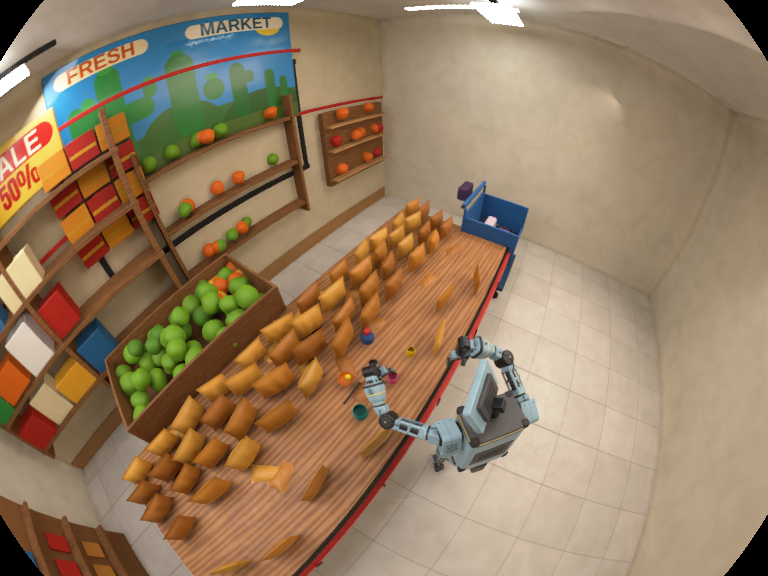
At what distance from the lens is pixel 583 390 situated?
2.492 meters

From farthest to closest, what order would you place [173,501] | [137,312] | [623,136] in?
[623,136]
[137,312]
[173,501]

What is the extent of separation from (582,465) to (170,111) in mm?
5664

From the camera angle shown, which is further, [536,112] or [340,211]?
[340,211]

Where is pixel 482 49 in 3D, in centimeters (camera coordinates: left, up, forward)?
(-155.1, 375.5, 284.3)

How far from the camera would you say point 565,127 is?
296.3cm

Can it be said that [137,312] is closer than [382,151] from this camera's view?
Yes

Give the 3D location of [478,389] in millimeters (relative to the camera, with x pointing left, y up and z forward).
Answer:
(-422, -453, 1092)

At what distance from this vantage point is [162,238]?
226.4cm

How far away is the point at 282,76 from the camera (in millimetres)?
2552

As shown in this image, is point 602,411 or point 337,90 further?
point 337,90

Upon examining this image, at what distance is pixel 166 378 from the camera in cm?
176.5

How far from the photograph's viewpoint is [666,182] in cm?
227.4

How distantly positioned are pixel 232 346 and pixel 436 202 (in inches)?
184.69

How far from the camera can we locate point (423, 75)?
12.037 ft

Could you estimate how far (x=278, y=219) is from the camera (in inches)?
136.91

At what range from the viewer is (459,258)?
2.901 m

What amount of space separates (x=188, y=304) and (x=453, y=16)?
18.001ft

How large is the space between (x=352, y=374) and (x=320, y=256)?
2843 millimetres

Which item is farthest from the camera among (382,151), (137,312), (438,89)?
(382,151)

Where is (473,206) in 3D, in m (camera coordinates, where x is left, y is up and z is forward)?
(-1.185, 1.079, 3.314)

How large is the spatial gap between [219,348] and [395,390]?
1439mm

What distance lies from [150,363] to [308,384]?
1.656 m
